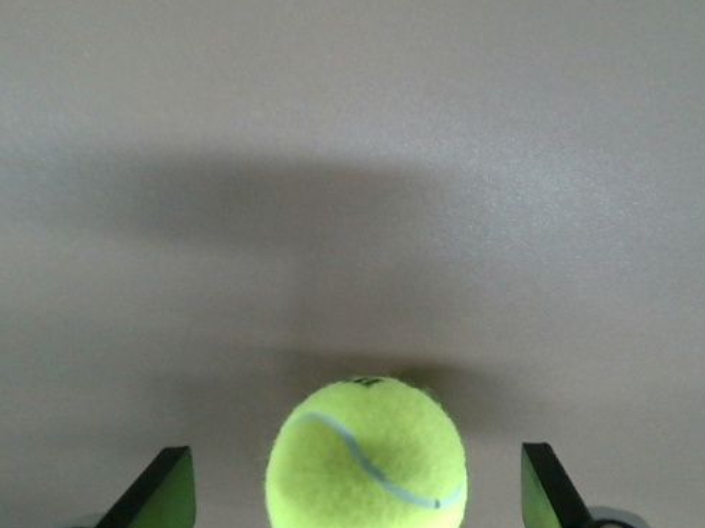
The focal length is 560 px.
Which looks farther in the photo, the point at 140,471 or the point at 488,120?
the point at 140,471

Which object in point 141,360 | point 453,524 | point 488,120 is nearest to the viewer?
point 453,524

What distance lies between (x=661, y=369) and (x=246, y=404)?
0.536 ft

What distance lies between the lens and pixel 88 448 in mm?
230

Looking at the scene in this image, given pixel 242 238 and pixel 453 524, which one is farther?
pixel 242 238

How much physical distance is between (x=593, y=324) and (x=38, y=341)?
21.6cm

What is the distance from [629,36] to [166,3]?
0.561 feet

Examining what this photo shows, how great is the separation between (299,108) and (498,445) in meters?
0.151

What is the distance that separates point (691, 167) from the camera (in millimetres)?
200

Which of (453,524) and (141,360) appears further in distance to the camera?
(141,360)

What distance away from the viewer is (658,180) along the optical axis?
0.201 metres

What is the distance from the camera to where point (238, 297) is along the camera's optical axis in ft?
0.715

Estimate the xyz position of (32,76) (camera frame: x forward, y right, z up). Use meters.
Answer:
(0.213, -0.119, 0.070)

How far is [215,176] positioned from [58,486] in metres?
0.140

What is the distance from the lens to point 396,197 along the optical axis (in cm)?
20.9

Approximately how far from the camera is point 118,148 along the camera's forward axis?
0.703 feet

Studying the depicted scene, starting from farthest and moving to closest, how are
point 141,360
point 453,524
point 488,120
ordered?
1. point 141,360
2. point 488,120
3. point 453,524

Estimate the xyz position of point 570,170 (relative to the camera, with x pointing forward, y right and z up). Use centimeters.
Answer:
(20.3, 8.2, 3.5)

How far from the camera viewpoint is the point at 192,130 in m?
0.211

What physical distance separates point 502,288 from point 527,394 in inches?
1.72

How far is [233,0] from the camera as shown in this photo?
0.205m

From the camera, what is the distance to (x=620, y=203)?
20.3 centimetres

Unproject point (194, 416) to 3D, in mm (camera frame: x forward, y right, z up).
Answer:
(225, -62, -60)
